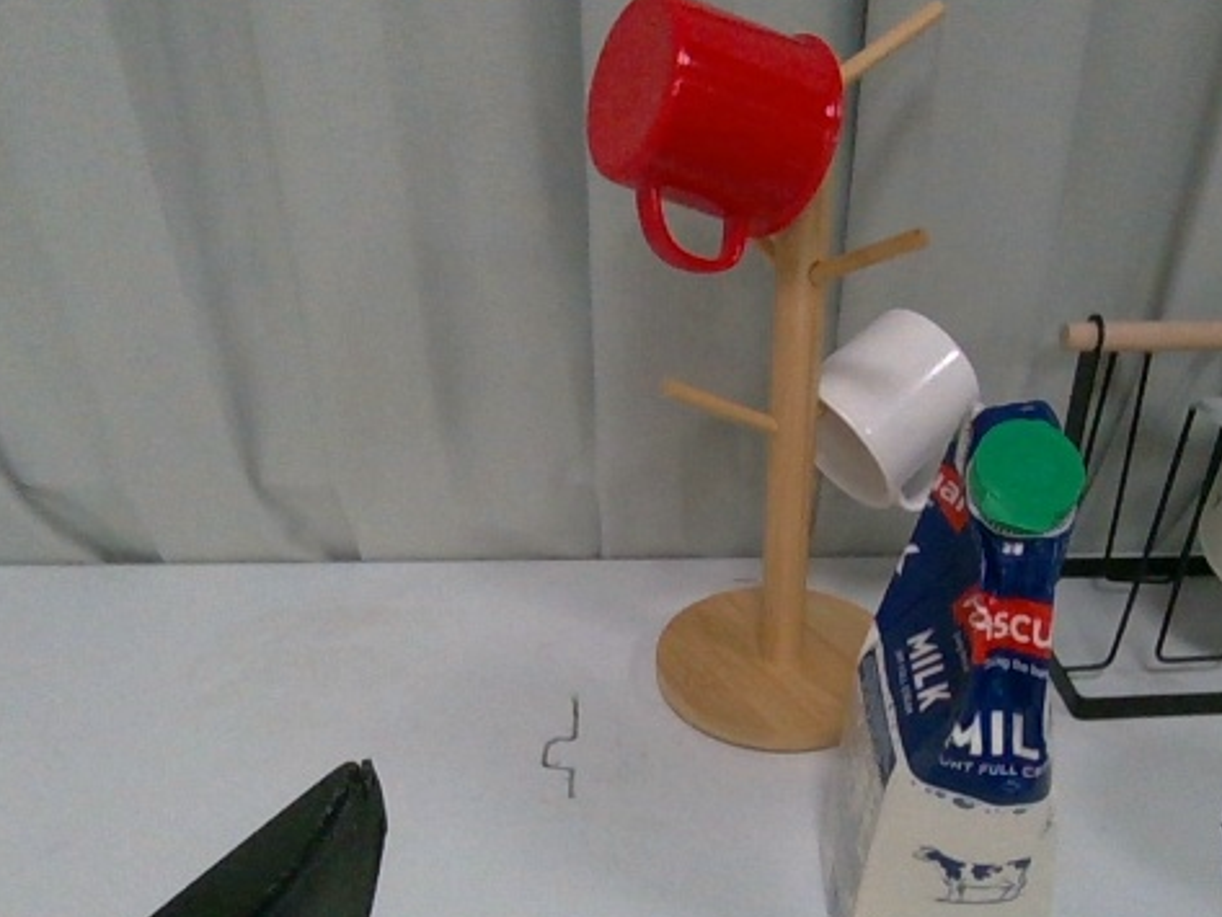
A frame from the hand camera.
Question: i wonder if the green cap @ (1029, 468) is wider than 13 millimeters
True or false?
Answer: true

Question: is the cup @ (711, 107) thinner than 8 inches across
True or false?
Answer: true

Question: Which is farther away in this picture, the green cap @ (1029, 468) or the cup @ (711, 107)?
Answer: Looks like the cup.

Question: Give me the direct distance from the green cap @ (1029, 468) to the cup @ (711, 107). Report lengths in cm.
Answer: About 16 centimeters.

